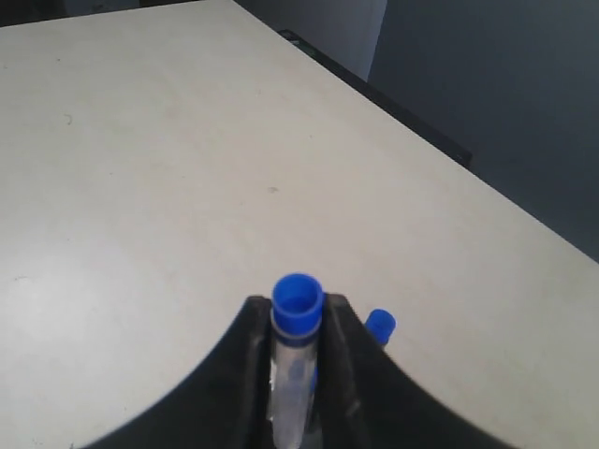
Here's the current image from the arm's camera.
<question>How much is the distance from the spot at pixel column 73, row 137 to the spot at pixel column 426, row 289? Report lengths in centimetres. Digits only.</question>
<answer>34.3</answer>
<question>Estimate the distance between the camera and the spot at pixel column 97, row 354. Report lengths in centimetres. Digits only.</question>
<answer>28.8</answer>
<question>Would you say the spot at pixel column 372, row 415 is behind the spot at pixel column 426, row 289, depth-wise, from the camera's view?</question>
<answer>no</answer>
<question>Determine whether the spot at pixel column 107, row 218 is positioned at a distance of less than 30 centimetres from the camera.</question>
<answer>no</answer>
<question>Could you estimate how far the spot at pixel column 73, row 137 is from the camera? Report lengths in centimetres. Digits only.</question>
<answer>43.4</answer>
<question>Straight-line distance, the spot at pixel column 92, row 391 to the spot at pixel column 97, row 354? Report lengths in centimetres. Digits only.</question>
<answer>2.3</answer>
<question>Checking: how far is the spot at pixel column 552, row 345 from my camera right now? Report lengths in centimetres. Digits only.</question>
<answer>33.9</answer>
